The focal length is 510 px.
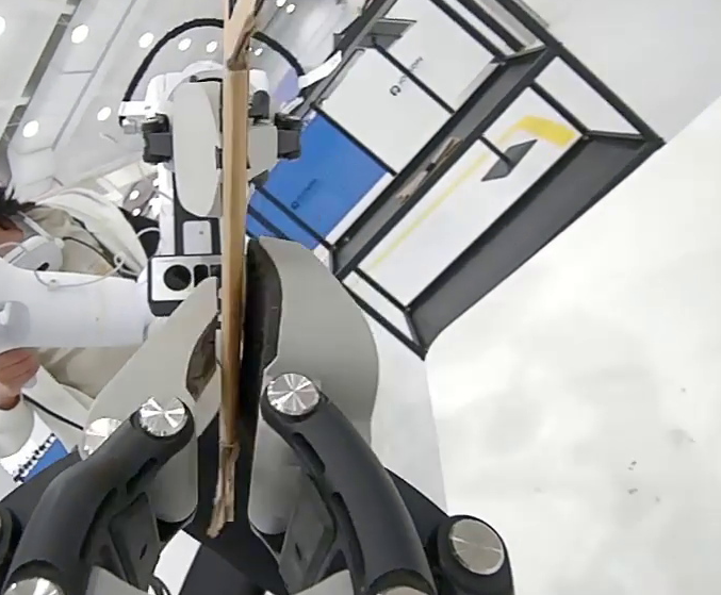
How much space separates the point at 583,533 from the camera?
0.39m

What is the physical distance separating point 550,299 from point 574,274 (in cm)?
3.7

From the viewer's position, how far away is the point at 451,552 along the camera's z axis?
3.04 inches

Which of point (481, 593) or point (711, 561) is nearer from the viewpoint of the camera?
point (481, 593)

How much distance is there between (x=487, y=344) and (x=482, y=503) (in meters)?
0.21

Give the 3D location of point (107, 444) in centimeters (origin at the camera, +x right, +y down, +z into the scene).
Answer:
(-4.1, 2.5, 7.8)

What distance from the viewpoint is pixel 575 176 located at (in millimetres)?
1479

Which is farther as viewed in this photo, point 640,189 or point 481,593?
point 640,189

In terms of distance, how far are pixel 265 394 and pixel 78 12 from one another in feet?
16.32

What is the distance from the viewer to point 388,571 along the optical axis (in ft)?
0.22

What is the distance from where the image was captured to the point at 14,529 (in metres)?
0.07

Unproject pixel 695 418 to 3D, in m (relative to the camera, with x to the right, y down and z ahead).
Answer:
(0.220, 0.083, 0.389)

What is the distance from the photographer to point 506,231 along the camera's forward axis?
60.78 inches

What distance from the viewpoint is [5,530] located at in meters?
0.07

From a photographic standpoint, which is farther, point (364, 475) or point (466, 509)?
point (466, 509)

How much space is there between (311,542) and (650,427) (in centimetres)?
39.2

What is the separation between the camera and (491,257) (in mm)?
1495

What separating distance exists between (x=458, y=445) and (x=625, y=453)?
0.18m

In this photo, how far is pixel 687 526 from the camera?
0.34m

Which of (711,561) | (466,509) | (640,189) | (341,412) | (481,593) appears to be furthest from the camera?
(640,189)

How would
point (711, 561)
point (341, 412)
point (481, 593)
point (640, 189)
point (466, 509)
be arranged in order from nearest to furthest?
point (481, 593) < point (341, 412) < point (711, 561) < point (466, 509) < point (640, 189)

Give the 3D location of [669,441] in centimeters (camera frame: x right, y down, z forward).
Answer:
(20.5, 9.9, 39.3)

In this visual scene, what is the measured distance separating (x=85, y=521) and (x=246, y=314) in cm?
6.3
